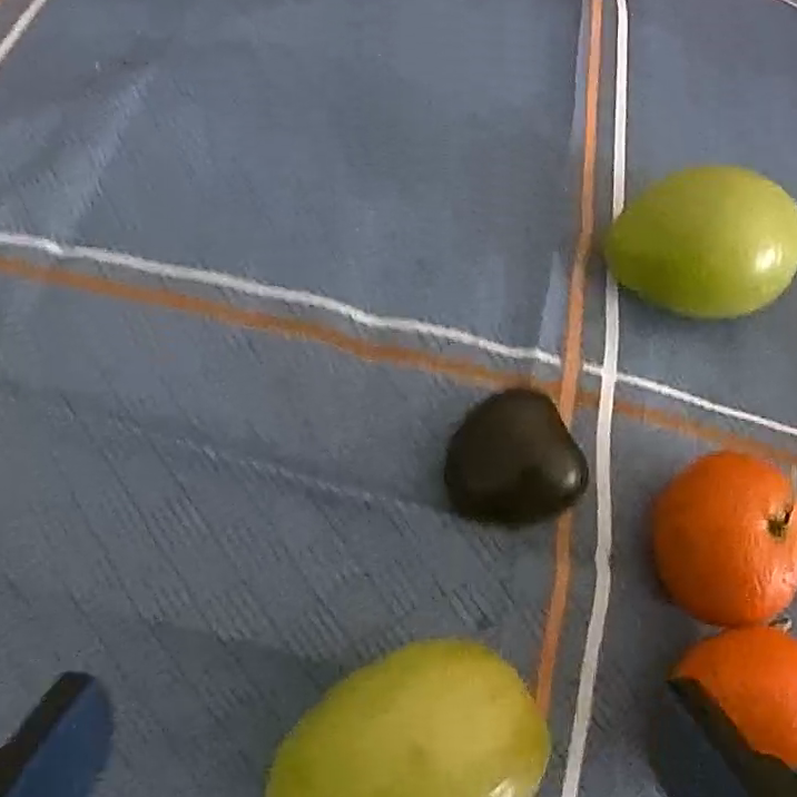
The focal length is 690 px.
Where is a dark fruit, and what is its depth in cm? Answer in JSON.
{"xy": [514, 470], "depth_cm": 12.5}
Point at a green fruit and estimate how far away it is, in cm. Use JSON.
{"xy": [421, 757], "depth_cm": 9.5}
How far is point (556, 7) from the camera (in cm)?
18.0
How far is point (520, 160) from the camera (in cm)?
16.1
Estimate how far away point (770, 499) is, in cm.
11.7
